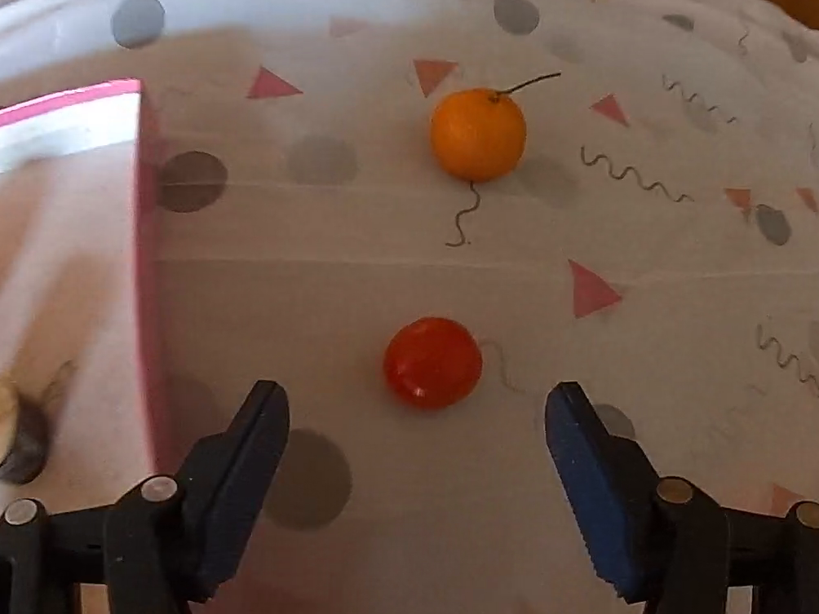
Can I get the width of the red tomato at 431,356? Use mm.
=> around 30 millimeters
What is the direct line distance between the pink-rimmed tray at 28,205 and the red tomato at 431,356? Use mm.
=> around 176 millimeters
How far is the red tomato at 431,356 from where the picture was taken? Use mm.
=> around 148 millimeters
